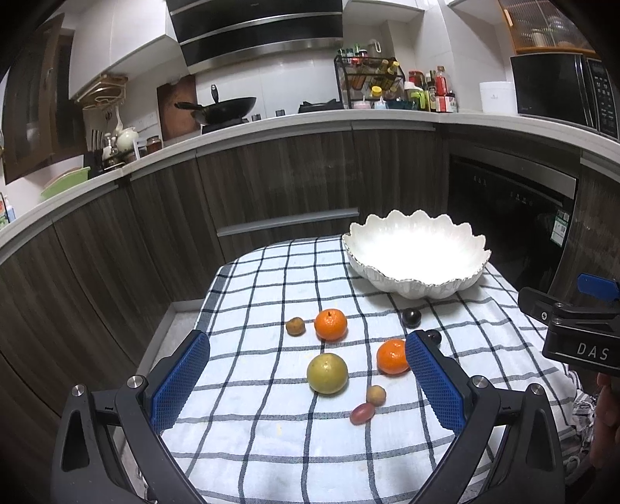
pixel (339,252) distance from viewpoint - 531 mm
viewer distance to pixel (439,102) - 739 mm
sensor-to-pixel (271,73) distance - 1026 mm
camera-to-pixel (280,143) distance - 774 mm
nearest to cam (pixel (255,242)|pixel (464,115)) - pixel (464,115)
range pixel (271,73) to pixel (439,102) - 917 mm
